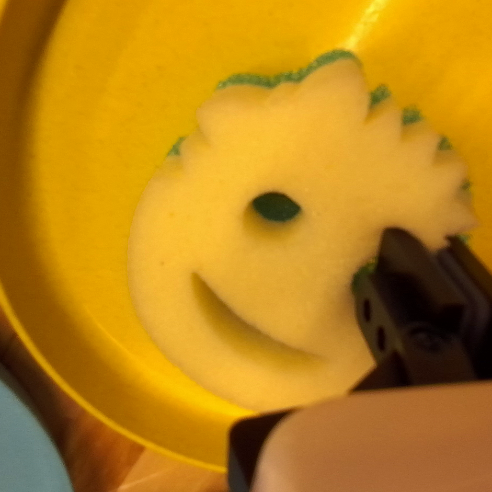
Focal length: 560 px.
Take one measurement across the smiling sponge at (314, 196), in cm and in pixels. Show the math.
Real span: about 9.5 cm
Edge pixels: (185, 373), (389, 94)
Span in the image = sqrt((389 - 185)^2 + (373 - 94)^2) = 346 px
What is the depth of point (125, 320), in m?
0.216
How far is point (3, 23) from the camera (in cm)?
14.6
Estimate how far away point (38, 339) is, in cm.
19.4
